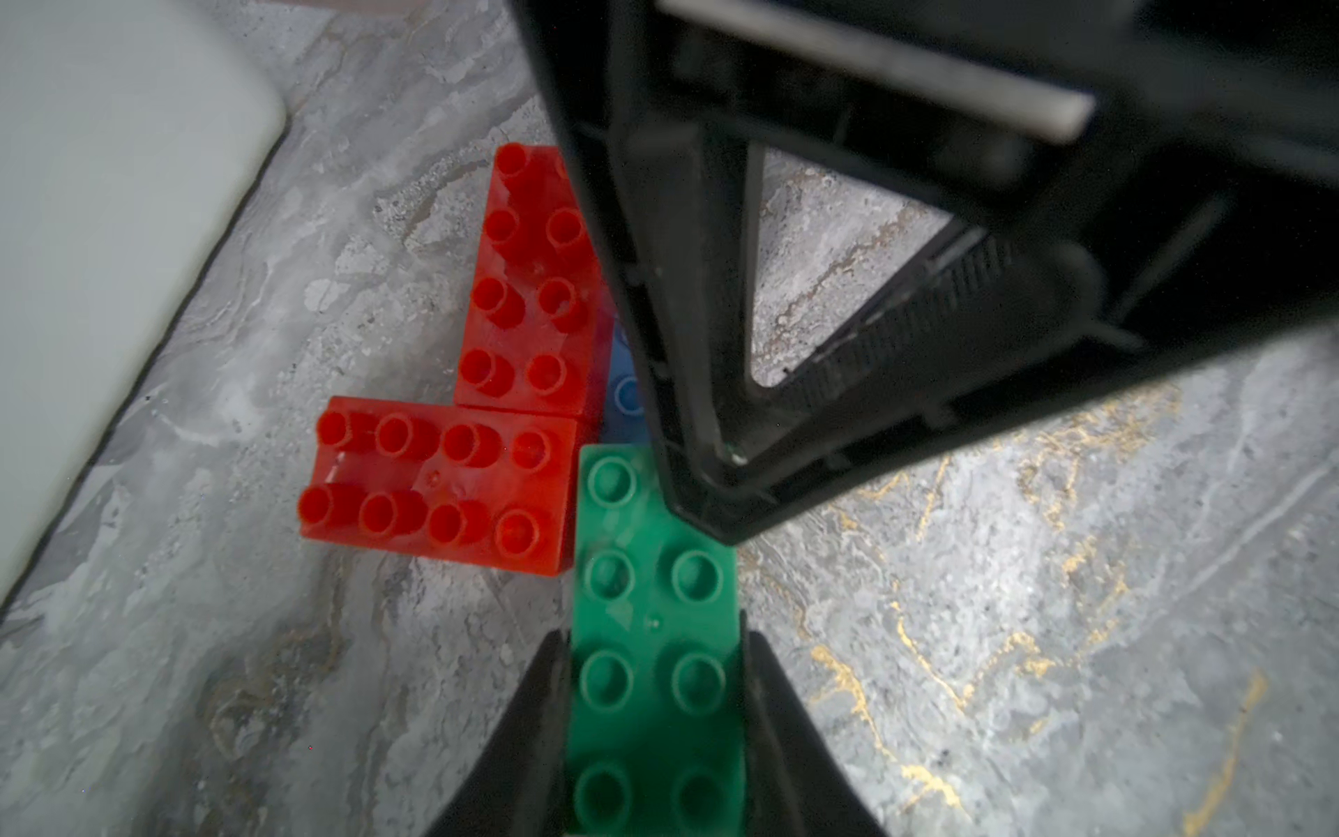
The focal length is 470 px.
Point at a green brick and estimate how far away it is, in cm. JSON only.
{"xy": [657, 719], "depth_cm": 8.1}
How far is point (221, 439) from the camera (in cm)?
15.7
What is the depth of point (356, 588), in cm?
14.1
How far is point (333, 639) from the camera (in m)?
0.14
